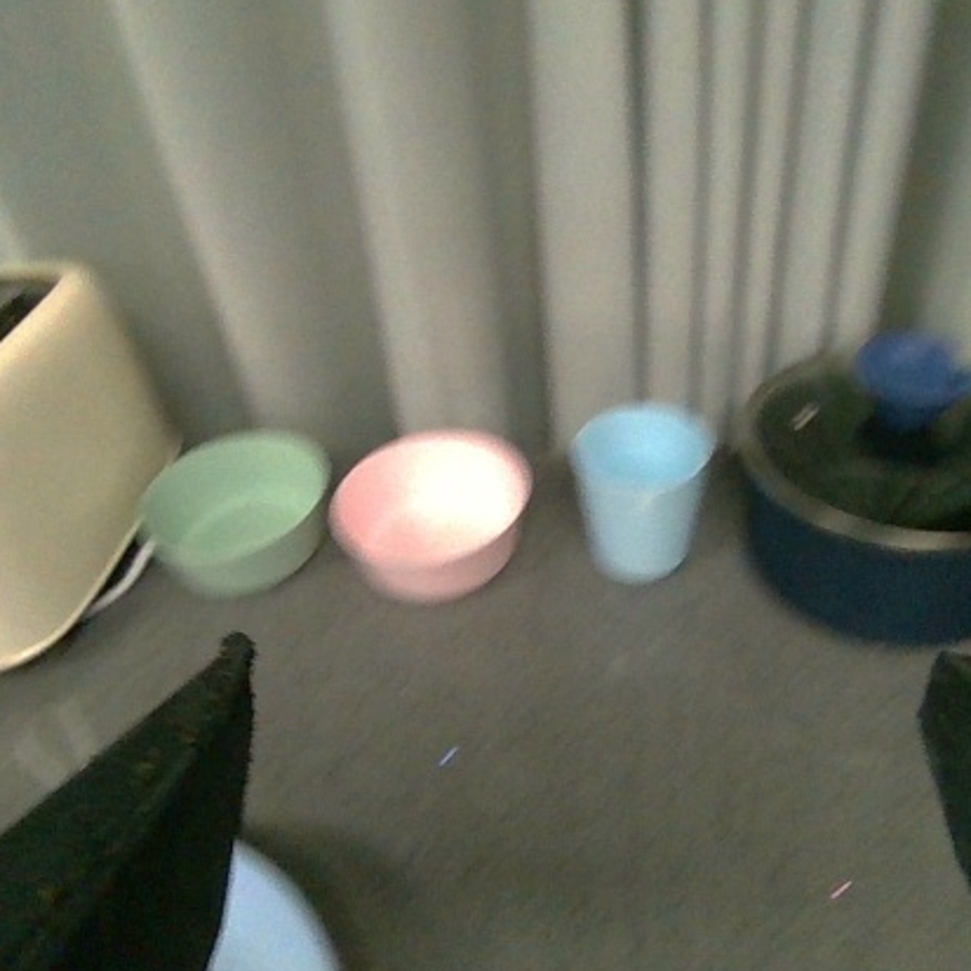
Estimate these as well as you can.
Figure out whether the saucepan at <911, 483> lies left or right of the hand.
Right
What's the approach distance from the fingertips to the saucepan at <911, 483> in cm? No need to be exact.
34 cm
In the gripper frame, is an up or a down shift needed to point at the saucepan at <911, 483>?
Down
